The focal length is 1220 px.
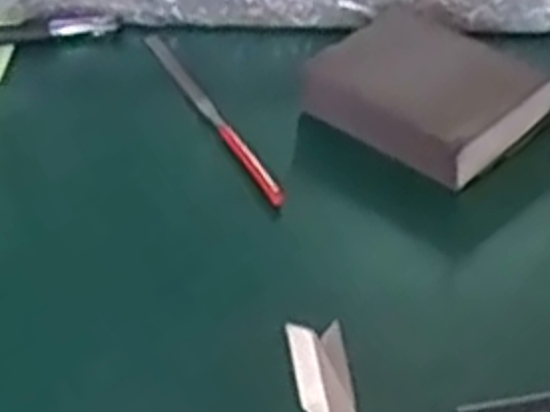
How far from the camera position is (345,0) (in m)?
0.60

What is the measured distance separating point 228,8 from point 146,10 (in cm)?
4.2

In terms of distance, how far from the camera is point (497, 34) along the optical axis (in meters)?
0.59

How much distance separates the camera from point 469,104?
1.707 ft

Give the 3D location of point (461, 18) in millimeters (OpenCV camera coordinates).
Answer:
(90, -91, 593)

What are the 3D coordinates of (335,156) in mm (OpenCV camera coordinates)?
(27, -22, 535)

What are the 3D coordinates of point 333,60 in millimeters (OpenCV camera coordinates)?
(26, -64, 546)

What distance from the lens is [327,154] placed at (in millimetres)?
536

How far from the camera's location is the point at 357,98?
1.734 ft

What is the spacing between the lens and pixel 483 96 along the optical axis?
0.52 metres

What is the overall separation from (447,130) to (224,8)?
16.0cm

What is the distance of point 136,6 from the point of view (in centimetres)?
62.7

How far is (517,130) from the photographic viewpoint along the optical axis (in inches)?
20.66

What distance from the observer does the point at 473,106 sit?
52.0 centimetres
